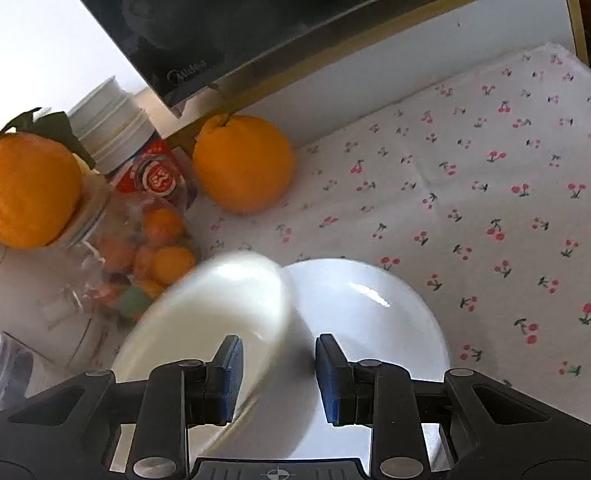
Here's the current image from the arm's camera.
quick q: the plate located at x=369, y=306 under 99 mm from the cam? True or false?

false

What's the distance from my viewpoint to the spot at x=340, y=287, in millimetres? Roughly is fine. Number only.

249

Which is closest to the camera between the spot at x=301, y=5 and the spot at x=85, y=87?

spot at x=301, y=5

Distance, the spot at x=109, y=166 to the plate located at x=369, y=306, in millimetres? Roughly is fine. Number only.

292

the spot at x=376, y=206 vs the spot at x=55, y=63, which is further away

spot at x=55, y=63

So how far away from us is the spot at x=477, y=152 in this picture, in millimetres? Roughly is fine. Number only.

322

Estimate how far the spot at x=340, y=287 lies from the spot at x=55, y=63 in the physical scene. [millimetres] Roughly is fine. Number only.

451

